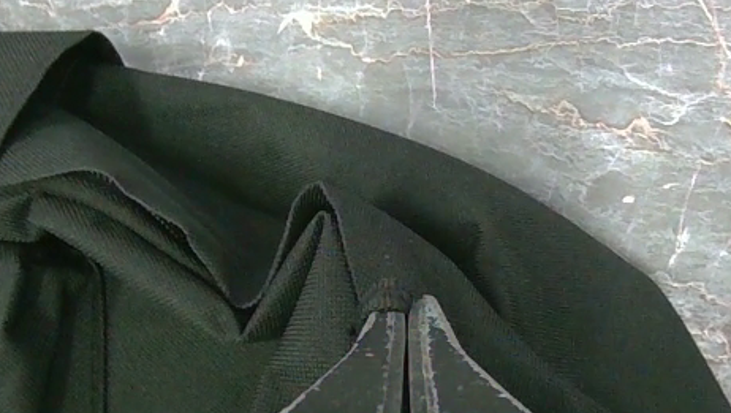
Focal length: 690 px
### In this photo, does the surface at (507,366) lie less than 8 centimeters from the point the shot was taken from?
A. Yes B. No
B

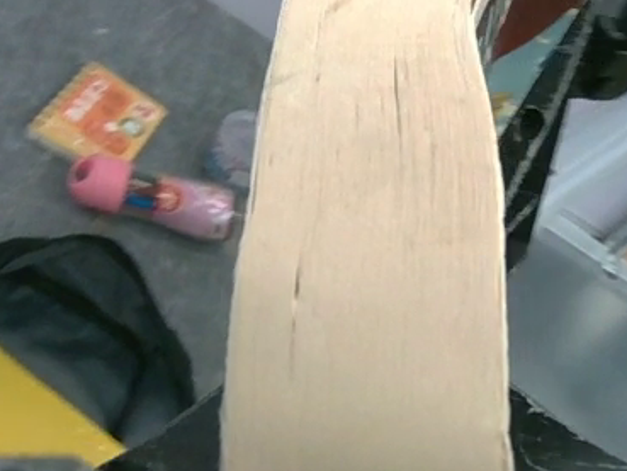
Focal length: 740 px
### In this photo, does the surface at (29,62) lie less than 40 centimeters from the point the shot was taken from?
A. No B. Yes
A

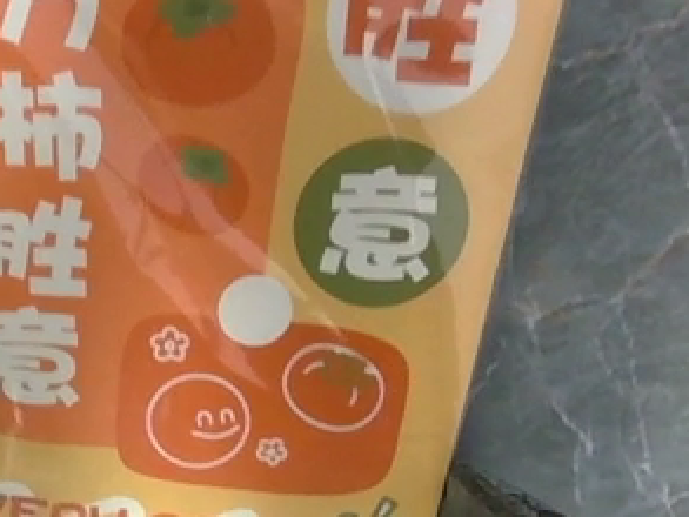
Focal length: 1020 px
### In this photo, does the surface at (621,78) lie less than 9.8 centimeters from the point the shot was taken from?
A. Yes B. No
B

